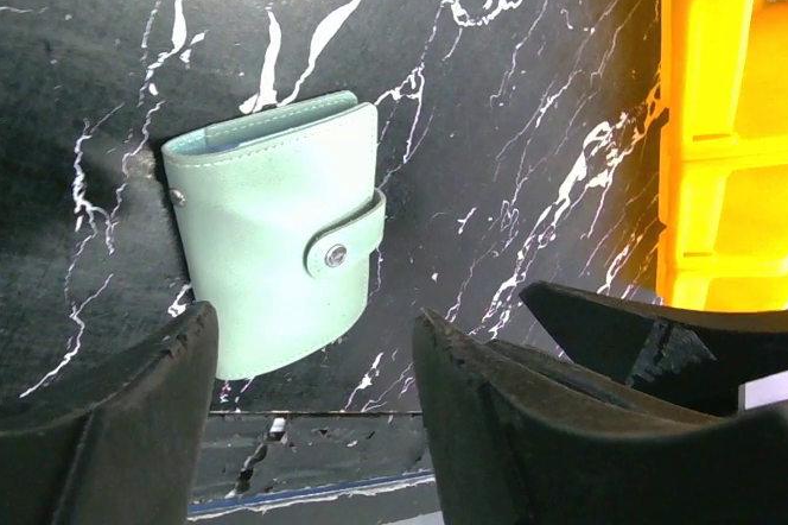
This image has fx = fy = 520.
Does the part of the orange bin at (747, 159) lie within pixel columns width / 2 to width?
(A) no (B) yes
(B)

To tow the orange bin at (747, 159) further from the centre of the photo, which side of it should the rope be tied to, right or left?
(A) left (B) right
(B)

